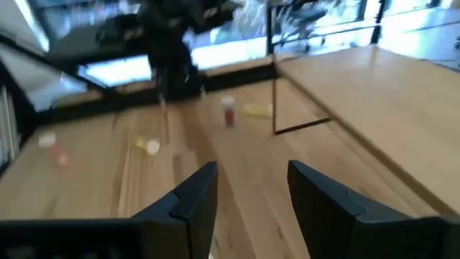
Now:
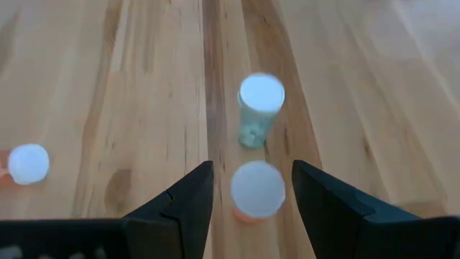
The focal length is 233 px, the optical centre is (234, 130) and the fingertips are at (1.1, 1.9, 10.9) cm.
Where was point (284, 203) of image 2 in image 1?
out of view
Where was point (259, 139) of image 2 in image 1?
[215, 241]
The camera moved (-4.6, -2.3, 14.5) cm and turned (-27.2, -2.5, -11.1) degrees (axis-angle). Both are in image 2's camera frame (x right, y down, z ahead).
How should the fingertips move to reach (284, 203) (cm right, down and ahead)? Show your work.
Match in image 1: out of view, so can't triangulate
Depth ≈ 16.7 cm
Right of the camera = (x - centre x) · depth / focal length = (284 - 234) · 16.7 / 233 = 3.6 cm
Down from the camera = (y - centre y) · depth / focal length = (203 - 130) · 16.7 / 233 = 5.2 cm
From the fingertips = (right, down, depth) - fingertips = (3.6, 5.2, 16.7) - (1.1, 1.9, 10.9) = (2.5, 3.3, 5.8) cm
Between the fingers? no
